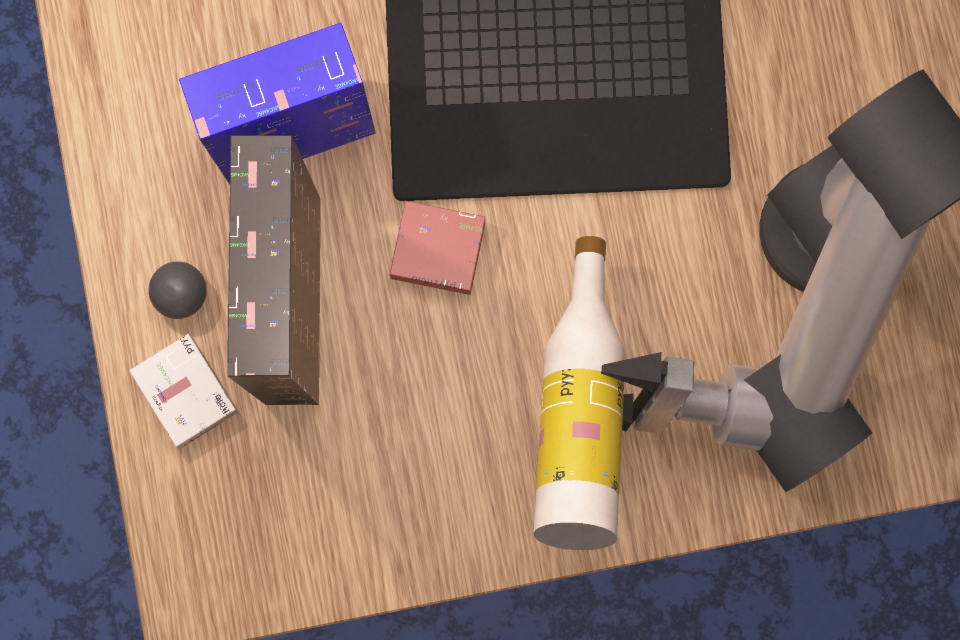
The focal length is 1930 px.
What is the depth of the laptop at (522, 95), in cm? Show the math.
Actual size ≈ 33.7 cm
Endpoints: (389, 101), (725, 88)
Apparent size = √((725 - 389)² + (101 - 88)²) = 336 px
Depth = focal length × actual size / apparent size = 1930 × 33.7 / 336 = 193.6 cm
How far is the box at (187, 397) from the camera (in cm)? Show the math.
Actual size ≈ 9.1 cm
Endpoints: (159, 352), (208, 430)
Apparent size = √((208 - 159)² + (430 - 352)²) = 92 px
Depth = focal length × actual size / apparent size = 1930 × 9.1 / 92 = 190.9 cm
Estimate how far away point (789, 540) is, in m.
2.620
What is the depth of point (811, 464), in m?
1.791
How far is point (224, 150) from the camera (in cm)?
180.0
